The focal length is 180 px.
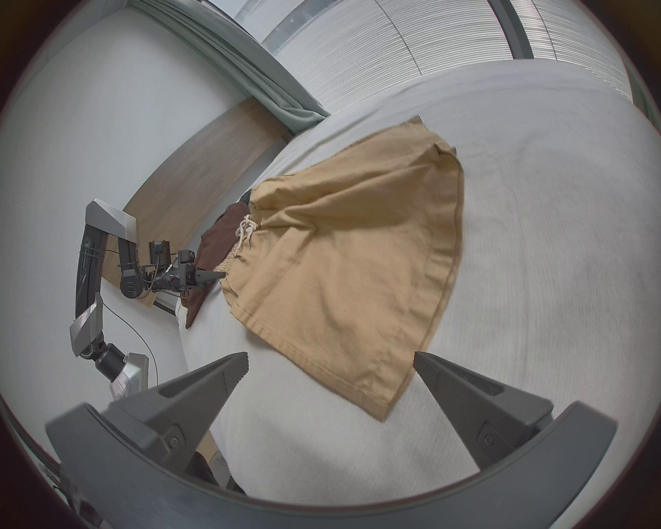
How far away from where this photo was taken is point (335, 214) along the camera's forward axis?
225mm

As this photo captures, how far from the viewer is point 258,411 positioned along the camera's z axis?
0.150 metres

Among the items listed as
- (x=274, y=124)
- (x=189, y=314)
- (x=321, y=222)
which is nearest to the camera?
(x=321, y=222)

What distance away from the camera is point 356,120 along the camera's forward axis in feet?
1.596

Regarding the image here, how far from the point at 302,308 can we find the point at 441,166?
0.197 metres

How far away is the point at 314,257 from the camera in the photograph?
23.2 centimetres

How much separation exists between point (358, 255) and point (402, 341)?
0.318ft

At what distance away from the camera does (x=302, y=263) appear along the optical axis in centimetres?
24.0

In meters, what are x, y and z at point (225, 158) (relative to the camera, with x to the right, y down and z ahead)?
(-0.629, -0.646, 0.891)

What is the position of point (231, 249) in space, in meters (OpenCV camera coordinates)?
(-0.269, -0.043, 0.453)

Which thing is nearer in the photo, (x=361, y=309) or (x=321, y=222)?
(x=361, y=309)

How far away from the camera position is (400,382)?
3.97 inches

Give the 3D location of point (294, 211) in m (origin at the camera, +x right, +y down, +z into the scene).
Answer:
(-0.054, -0.084, 0.271)

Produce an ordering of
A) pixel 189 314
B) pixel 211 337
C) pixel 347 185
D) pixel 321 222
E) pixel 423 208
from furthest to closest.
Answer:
pixel 189 314, pixel 211 337, pixel 321 222, pixel 347 185, pixel 423 208

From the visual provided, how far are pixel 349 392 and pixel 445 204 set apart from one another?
0.551 ft

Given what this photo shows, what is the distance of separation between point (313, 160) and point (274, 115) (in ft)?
3.150

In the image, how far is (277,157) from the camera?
96.9cm

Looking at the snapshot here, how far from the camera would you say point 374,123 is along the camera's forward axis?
394 mm

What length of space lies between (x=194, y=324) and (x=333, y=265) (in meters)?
0.458

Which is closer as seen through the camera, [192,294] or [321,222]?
[321,222]

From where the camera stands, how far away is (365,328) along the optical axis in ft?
0.452

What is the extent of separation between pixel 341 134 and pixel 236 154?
0.810 m

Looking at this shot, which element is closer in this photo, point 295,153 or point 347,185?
point 347,185
